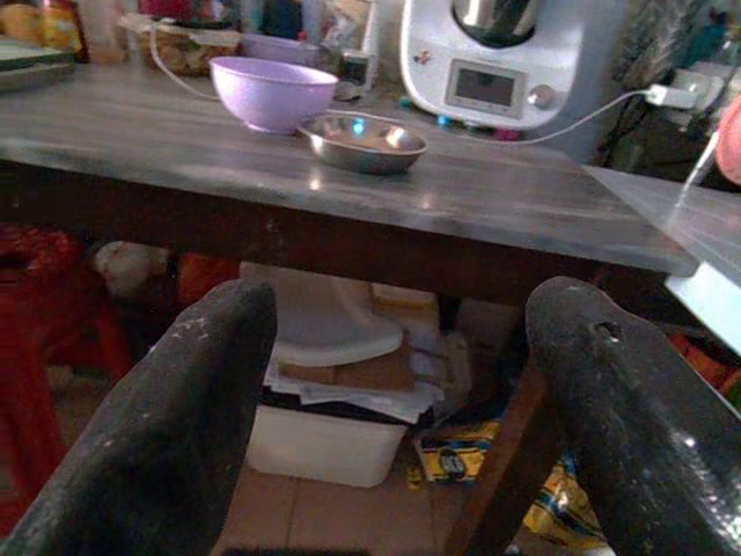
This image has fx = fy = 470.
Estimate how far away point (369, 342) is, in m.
0.816
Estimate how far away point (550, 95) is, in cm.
72.8
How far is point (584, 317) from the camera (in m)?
0.078
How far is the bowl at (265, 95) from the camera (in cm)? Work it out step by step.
True span ≈ 12.0 cm
Opposite edges: (216, 87), (328, 106)
Span in the image = √((328 - 216)² + (106 - 87)²) = 114 px
Depth = focal length · true span / span in the image = 470 · 12.0 / 114 = 49.5 cm
